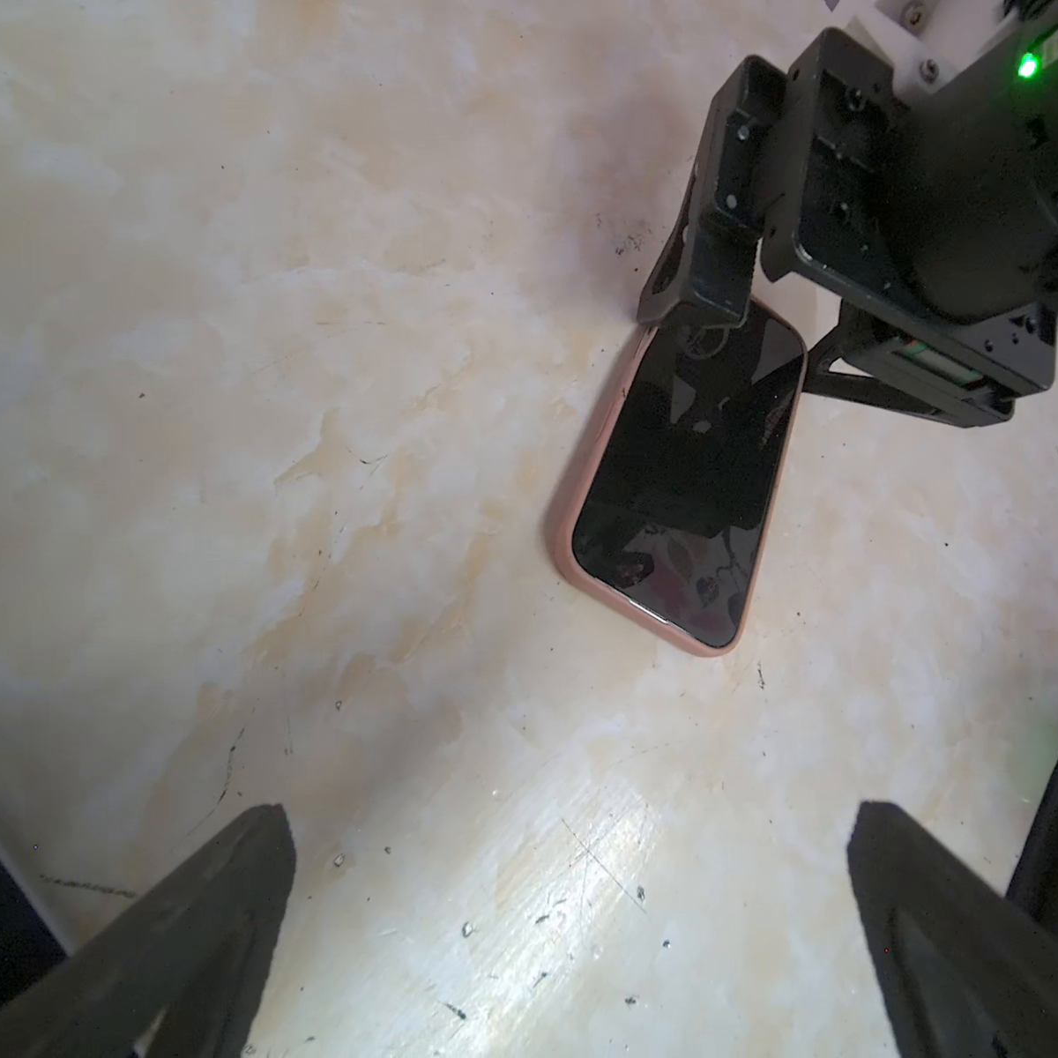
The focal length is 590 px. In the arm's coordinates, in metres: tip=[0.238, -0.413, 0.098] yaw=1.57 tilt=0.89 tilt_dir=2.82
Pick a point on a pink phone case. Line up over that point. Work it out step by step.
Pink phone case: at (579, 475)
Spot straight below the gripper: (453, 800)
Offset right in the image ≈ 0.039 m
Offset up in the image ≈ 0.099 m
Image right, in the arm's axes = (cos(yaw), sin(yaw)) = (cos(1.57), sin(1.57)) = (0.001, 1.000)
Image up, in the arm's axes = (-sin(yaw), cos(yaw)) = (-1.000, 0.001)
Move = offset right × image right + offset up × image up = 0.039 × (0.001, 1.000) + 0.099 × (-1.000, 0.001) = (-0.099, 0.039) m
New position = tip + move = (0.238, -0.413) + (-0.099, 0.039) = (0.139, -0.374) m
Distance to move = √((-0.099)² + 0.039²) = 0.106 m
Lined up before the move (within 0.02 m)? 0.106 ≥ 0.02, so no
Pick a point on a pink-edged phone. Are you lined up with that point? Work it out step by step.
Pink-edged phone: at (661, 512)
Spot straight below the gripper: (453, 800)
Offset right in the image ≈ 0.067 m
Offset up in the image ≈ 0.086 m
Image right, in the arm's axes = (cos(yaw), sin(yaw)) = (cos(1.57), sin(1.57)) = (0.001, 1.000)
Image up, in the arm's axes = (-sin(yaw), cos(yaw)) = (-1.000, 0.001)
Move = offset right × image right + offset up × image up = 0.067 × (0.001, 1.000) + 0.086 × (-1.000, 0.001) = (-0.086, 0.067) m
New position = tip + move = (0.238, -0.413) + (-0.086, 0.067) = (0.152, -0.346) m
Distance to move = √((-0.086)² + 0.067²) = 0.109 m
Lined up (within 0.02 m)? 0.109 ≥ 0.02, so no
